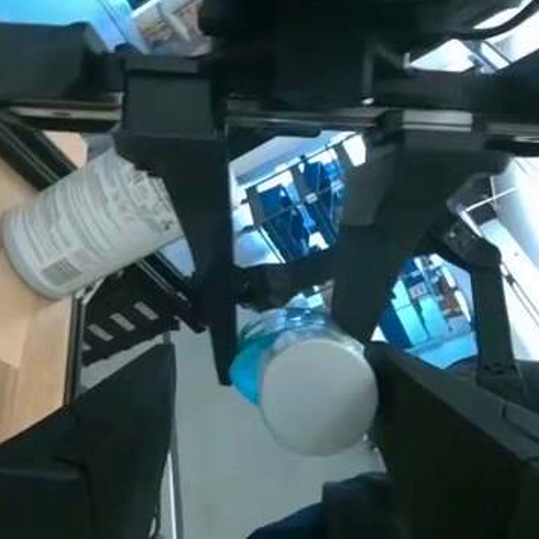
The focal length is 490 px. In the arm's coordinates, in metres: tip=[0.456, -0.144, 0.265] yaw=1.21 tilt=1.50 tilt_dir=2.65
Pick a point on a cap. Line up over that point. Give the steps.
Cap: at (316, 395)
Spot straight below the gripper: (276, 356)
Offset right in the image: about 0.002 m
Offset up in the image: about -0.015 m
Image right, in the arm's axes = (cos(yaw), sin(yaw)) = (cos(1.21), sin(1.21)) = (0.353, 0.936)
Image up, in the arm's axes = (-sin(yaw), cos(yaw)) = (-0.936, 0.353)
Move = offset right * image right + offset up * image up = 0.002 * (0.353, 0.936) + (-0.015) * (-0.936, 0.353) = (0.015, -0.003) m
Target = tip + move = (0.456, -0.144) + (0.015, -0.003) = (0.471, -0.147) m
Distance to move = sqrt(0.015^2 + (-0.003)^2) = 0.015 m
Lined up to begin with (within 0.02 m)? 0.015 < 0.02, so yes
